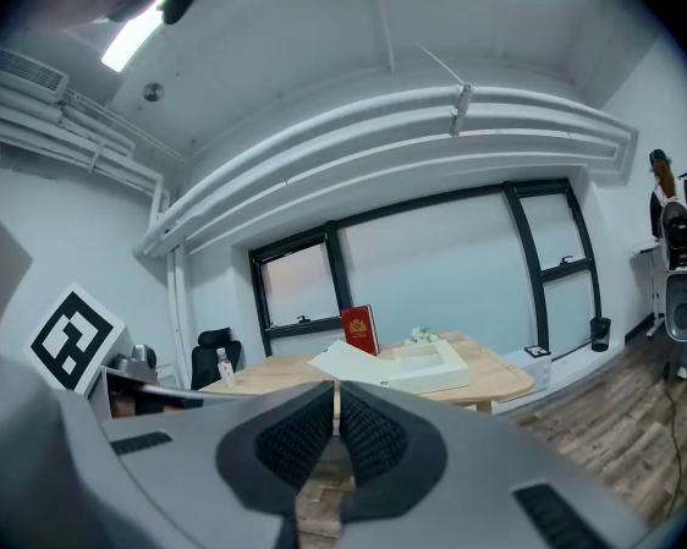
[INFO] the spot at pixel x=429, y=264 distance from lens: 5 ft
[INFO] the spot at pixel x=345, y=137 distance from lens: 3 ft
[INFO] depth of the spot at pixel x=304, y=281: 6 ft
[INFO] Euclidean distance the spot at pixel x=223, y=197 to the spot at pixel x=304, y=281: 3 ft
